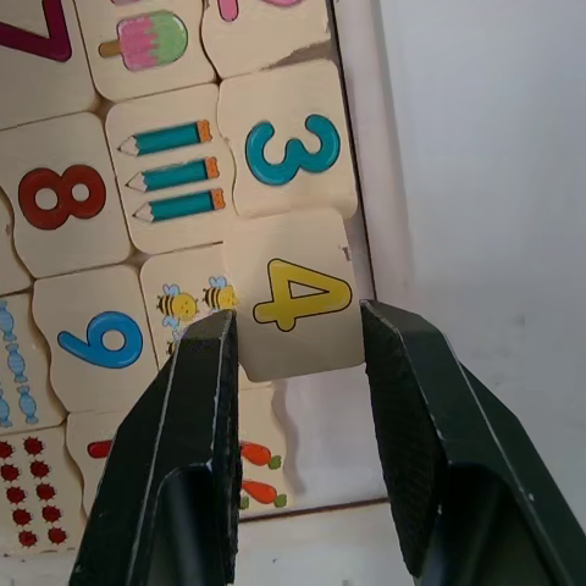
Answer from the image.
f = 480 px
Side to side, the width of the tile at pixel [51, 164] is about 1.0 inches.
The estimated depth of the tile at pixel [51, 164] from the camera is 4.5 inches.
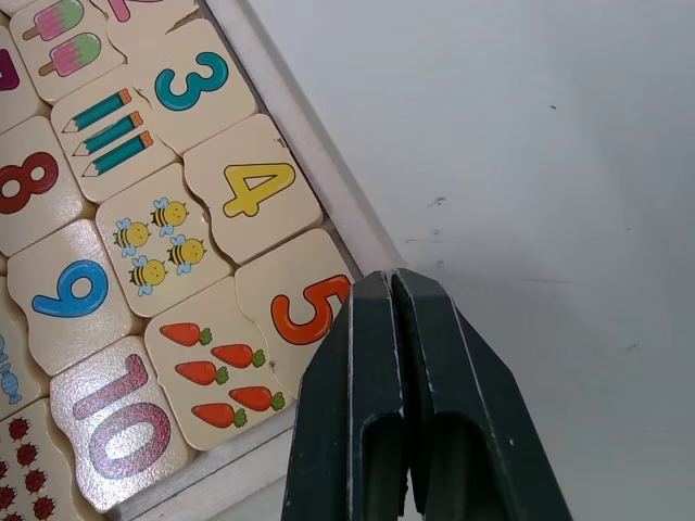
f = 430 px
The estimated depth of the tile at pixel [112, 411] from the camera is 4.2 inches.
